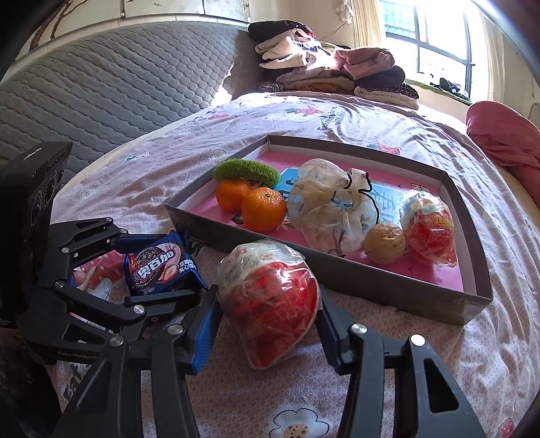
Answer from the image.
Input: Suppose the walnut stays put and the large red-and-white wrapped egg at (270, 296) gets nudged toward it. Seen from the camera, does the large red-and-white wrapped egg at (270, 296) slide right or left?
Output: Right.
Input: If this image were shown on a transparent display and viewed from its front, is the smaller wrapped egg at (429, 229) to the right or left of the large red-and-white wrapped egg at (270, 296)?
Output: Right.
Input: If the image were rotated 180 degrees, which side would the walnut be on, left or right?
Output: Left.
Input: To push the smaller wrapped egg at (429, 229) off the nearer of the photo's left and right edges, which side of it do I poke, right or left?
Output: Left.
